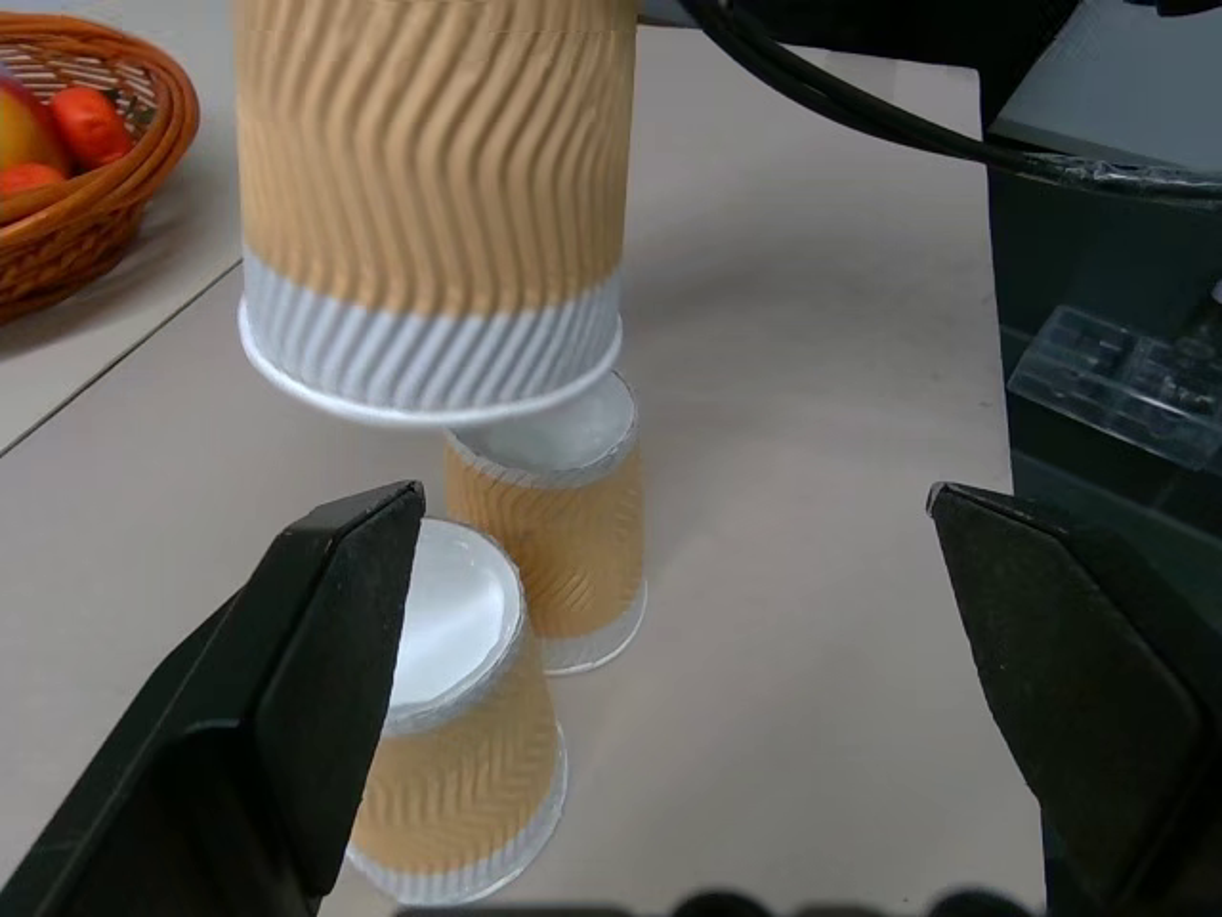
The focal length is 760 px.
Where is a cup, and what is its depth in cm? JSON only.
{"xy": [434, 148], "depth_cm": 11.3}
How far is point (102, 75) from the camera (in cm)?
44.9
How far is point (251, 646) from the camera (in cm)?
6.4
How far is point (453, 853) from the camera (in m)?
0.192
